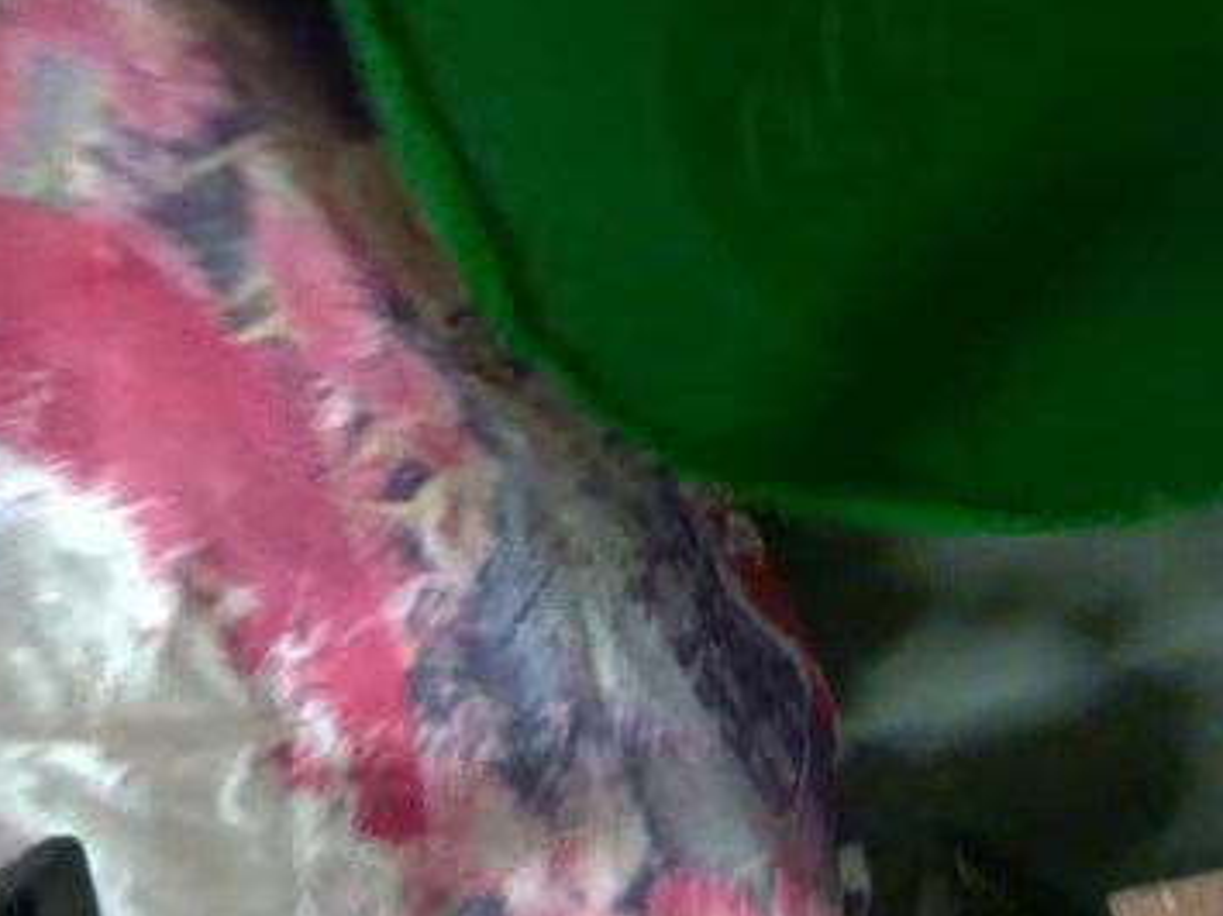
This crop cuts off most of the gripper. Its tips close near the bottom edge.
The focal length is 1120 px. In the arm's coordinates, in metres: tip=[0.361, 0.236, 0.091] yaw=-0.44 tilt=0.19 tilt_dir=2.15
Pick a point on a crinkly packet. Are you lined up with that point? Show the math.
Crinkly packet: pixel (273, 566)
Going straight down, the gripper lands at: (523, 827)
Error right in the picture: about -0.023 m
Error up in the picture: about 0.025 m
Picture right, in the arm's axes = (cos(yaw), sin(yaw)) = (cos(-0.44), sin(-0.44)) = (0.905, -0.426)
Picture up, in the arm's axes = (-sin(yaw), cos(yaw)) = (0.426, 0.905)
Move = error right * picture right + error up * picture up = -0.023 * (0.905, -0.426) + 0.025 * (0.426, 0.905) = (-0.010, 0.032) m
Goal = tip + move = (0.361, 0.236) + (-0.010, 0.032) = (0.351, 0.268) m
Length of the move = sqrt((-0.010)^2 + 0.032^2) = 0.034 m
Lined up (within 0.02 m)? 0.034 >= 0.02, so no
